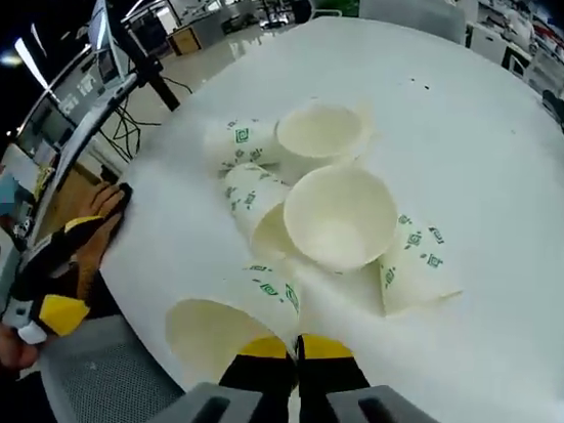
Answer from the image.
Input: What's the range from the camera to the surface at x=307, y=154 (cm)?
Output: It's roughly 16.6 cm from the lens.
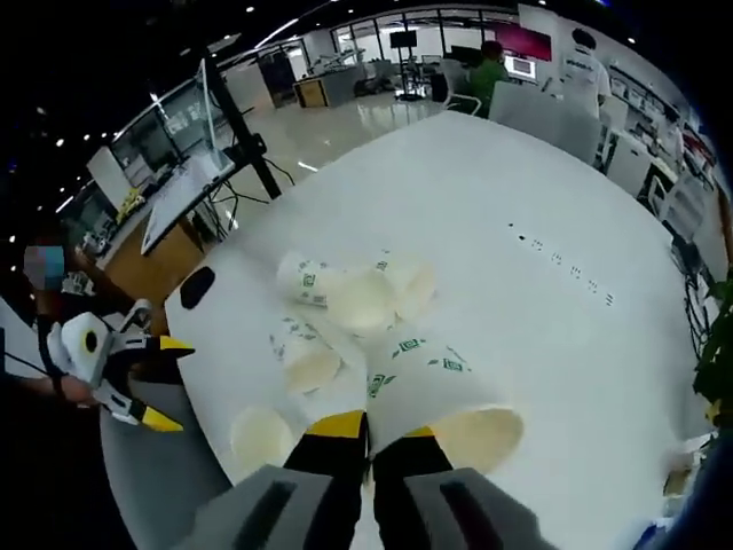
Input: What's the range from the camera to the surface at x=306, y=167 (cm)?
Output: It's roughly 201.7 cm from the lens.
